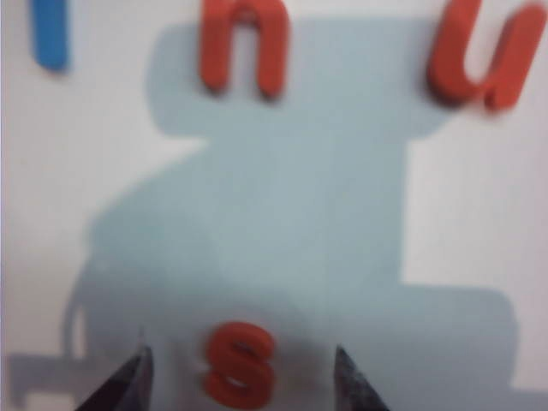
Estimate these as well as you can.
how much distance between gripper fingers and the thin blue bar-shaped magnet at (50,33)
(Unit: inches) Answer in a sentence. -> The thin blue bar-shaped magnet at (50,33) is located 3.8 inches from the end effector's fingertips.
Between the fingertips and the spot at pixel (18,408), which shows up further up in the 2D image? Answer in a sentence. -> In the 2D image, the fingertips appear further up.
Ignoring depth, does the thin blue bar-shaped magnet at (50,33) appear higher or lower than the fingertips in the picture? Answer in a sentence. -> The thin blue bar-shaped magnet at (50,33) is higher in the picture.
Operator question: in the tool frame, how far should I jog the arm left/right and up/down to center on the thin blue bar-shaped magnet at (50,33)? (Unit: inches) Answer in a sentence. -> The in-plane displacement from the gripper axis to the thin blue bar-shaped magnet at (50,33) amounts to 2.0 inches to the left and 2.6 inches up.
